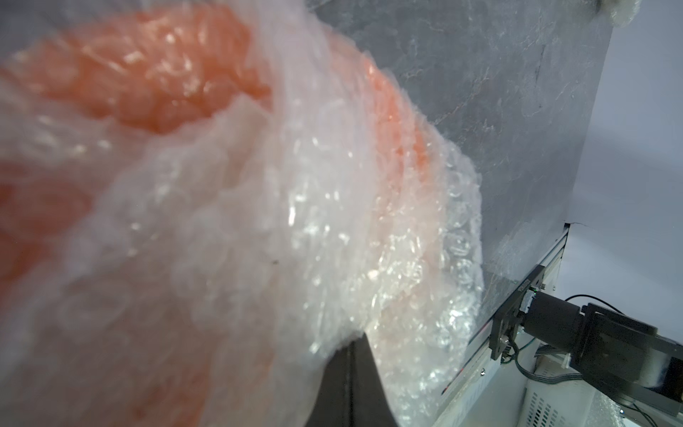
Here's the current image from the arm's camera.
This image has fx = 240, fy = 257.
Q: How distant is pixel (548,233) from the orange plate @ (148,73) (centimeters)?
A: Roughly 56.0 cm in a straight line.
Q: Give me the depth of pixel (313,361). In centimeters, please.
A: Looks like 7.4 cm.
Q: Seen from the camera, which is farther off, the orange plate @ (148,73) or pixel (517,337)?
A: Pixel (517,337).
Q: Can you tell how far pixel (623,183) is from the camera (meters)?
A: Depth: 0.468 m.
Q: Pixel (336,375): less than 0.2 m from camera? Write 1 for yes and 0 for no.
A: 1
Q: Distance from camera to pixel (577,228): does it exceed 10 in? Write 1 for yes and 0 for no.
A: 1
